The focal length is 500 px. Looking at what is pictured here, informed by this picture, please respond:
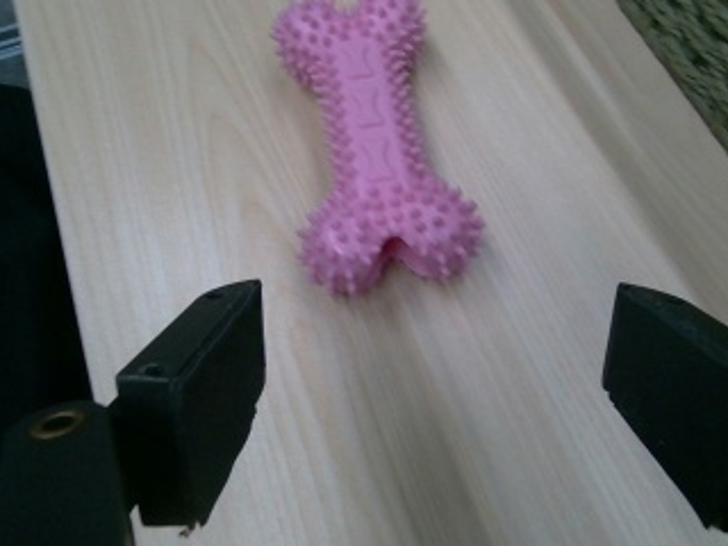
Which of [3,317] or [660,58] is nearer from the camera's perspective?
[660,58]

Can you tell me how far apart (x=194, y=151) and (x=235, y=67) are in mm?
43

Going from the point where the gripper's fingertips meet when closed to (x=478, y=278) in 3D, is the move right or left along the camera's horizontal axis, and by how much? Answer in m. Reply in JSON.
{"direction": "right", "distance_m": 0.027}

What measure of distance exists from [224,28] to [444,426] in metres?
0.19

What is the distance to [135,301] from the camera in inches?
7.08

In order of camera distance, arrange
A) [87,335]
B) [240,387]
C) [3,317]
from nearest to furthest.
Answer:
1. [240,387]
2. [87,335]
3. [3,317]

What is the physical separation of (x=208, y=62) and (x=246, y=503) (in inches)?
6.86

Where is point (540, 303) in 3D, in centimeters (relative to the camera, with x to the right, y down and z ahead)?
(6.1, 1.1, 16.7)

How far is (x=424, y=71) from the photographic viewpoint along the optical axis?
20.3cm

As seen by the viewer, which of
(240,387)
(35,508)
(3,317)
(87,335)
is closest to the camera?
(35,508)

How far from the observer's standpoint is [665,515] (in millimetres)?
144

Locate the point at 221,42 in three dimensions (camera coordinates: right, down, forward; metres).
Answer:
(-0.061, -0.100, 0.216)

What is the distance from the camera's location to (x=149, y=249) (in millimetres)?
186

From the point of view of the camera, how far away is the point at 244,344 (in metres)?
0.09

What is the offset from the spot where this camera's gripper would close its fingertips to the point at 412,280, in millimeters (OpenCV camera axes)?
(3, -4, 62)

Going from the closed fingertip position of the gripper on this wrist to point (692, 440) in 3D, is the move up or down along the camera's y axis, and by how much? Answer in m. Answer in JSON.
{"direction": "down", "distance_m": 0.019}

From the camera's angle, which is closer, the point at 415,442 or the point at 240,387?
the point at 240,387

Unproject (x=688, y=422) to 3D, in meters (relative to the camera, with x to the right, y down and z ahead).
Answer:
(0.050, 0.023, 0.073)

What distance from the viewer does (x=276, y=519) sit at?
0.501 feet

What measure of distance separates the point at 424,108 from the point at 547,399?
0.12 metres

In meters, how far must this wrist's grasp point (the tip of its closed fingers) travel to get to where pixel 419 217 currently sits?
0.04

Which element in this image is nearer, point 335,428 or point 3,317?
point 335,428

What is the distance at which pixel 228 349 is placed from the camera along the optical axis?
8.0 centimetres

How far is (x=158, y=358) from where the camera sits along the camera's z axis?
7.0cm

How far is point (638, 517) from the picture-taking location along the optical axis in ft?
0.47

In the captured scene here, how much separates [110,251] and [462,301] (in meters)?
0.13

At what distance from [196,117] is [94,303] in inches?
3.28
